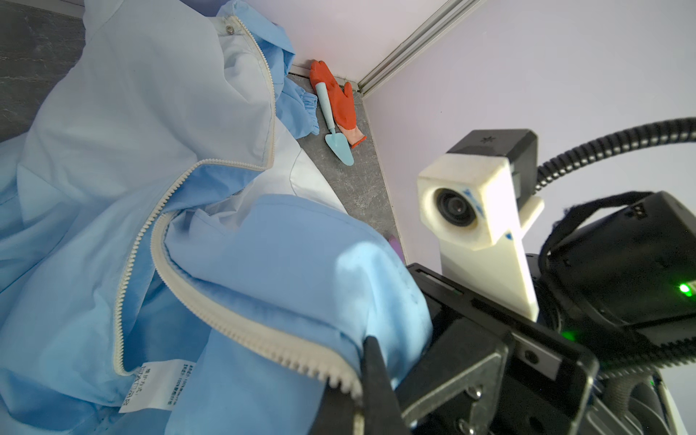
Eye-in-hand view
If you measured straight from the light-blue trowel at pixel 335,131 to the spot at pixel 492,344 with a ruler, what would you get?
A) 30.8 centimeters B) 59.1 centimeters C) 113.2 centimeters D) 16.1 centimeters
B)
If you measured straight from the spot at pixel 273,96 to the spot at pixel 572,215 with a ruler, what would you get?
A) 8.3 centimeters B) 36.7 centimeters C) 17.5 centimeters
B)
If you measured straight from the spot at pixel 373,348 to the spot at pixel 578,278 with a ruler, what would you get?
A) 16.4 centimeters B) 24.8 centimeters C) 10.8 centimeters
C)
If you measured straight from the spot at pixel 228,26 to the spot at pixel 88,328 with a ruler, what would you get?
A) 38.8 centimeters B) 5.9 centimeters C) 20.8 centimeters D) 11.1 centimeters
A)
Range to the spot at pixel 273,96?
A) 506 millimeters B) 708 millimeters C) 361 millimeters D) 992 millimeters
C)
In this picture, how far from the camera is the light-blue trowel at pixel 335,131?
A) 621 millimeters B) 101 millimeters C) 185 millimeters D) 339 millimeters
A)
